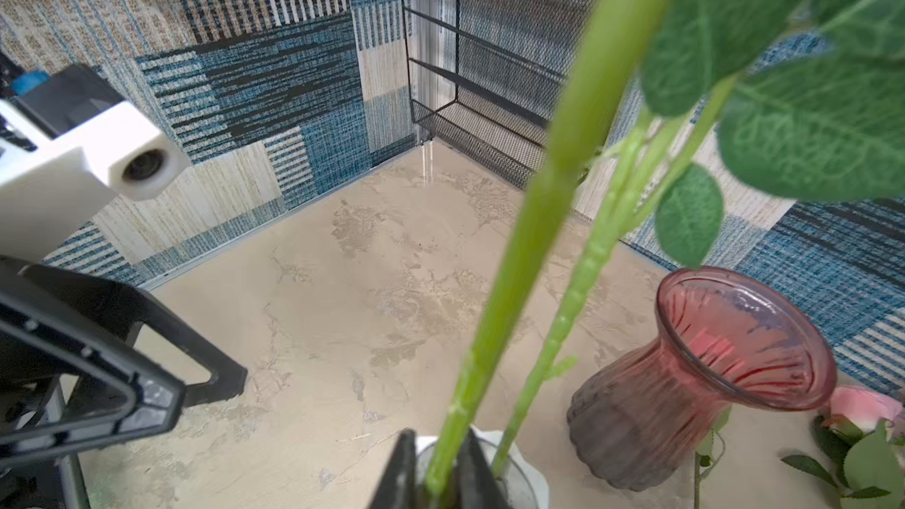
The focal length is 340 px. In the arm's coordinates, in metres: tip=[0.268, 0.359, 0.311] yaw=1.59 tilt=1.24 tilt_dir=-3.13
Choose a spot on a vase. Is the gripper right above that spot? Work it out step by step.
Vase: pixel (735, 348)
Where the gripper would land: (433, 452)
Offset right in the image ≈ 0.219 m
Offset up in the image ≈ 0.094 m
Image right, in the arm's axes = (cos(yaw), sin(yaw)) = (cos(1.59), sin(1.59)) = (-0.019, 1.000)
Image up, in the arm's axes = (-sin(yaw), cos(yaw)) = (-1.000, -0.019)
Move = offset right × image right + offset up × image up = 0.219 × (-0.019, 1.000) + 0.094 × (-1.000, -0.019) = (-0.098, 0.217) m
New position = tip + move = (0.268, 0.359) + (-0.098, 0.217) = (0.170, 0.576) m
Distance to move = √((-0.098)² + 0.217²) = 0.238 m
Lined up (within 0.02 m)? 0.238 ≥ 0.02, so no
